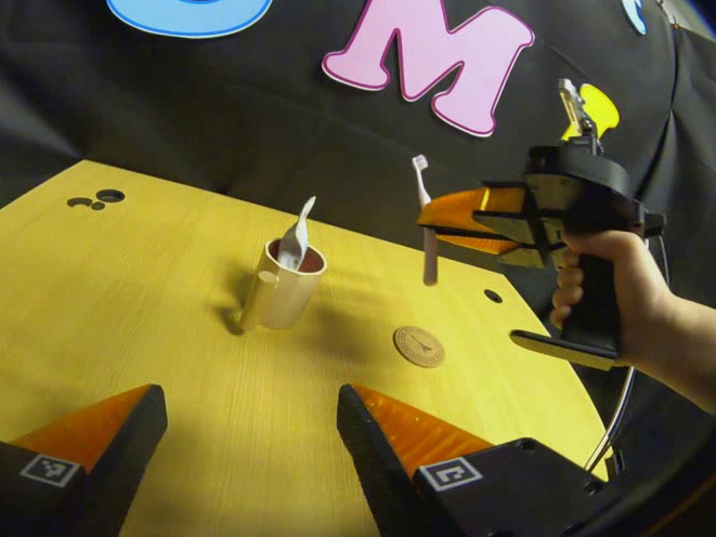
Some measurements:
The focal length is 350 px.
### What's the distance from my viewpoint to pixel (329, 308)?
0.504 m.

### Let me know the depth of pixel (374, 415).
0.126 m.

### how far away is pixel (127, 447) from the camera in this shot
0.080 m.

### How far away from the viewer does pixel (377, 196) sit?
0.680 m.

